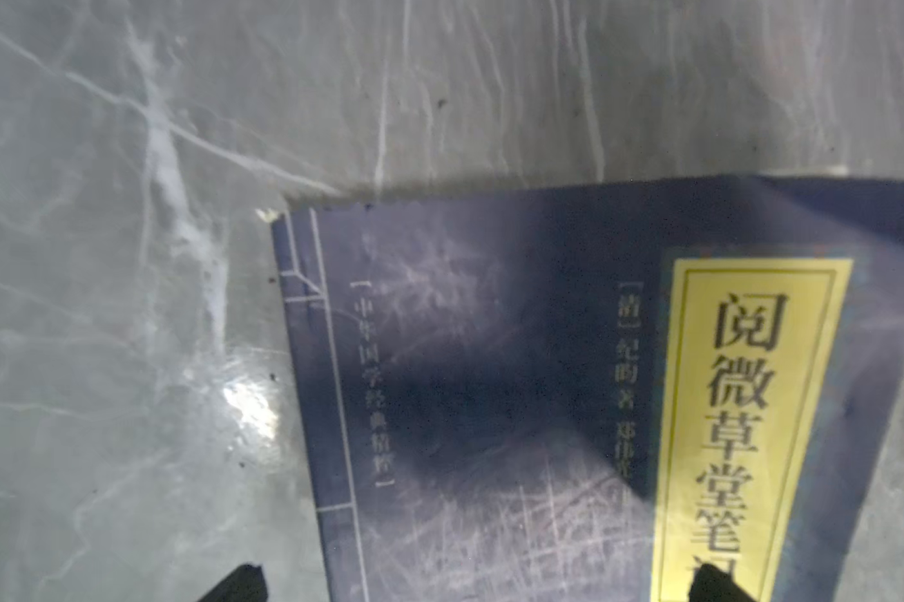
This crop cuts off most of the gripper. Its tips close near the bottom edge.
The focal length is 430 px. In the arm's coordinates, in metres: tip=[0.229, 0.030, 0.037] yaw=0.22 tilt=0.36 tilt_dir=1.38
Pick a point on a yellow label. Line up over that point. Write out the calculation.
Yellow label: at (750, 420)
Going straight down, the gripper lands at: (463, 535)
Error right in the image ≈ 0.067 m
Error up in the image ≈ 0.032 m
Image right, in the arm's axes = (cos(yaw), sin(yaw)) = (cos(0.22), sin(0.22)) = (0.976, 0.218)
Image up, in the arm's axes = (-sin(yaw), cos(yaw)) = (-0.218, 0.976)
Move = error right × image right + error up × image up = 0.067 × (0.976, 0.218) + 0.032 × (-0.218, 0.976) = (0.058, 0.046) m
Target = tip + move = (0.229, 0.030) + (0.058, 0.046) = (0.287, 0.076) m
Length of the move = √(0.058² + 0.046²) = 0.074 m
Lined up before the move (within 0.02 m)? 0.074 ≥ 0.02, so no
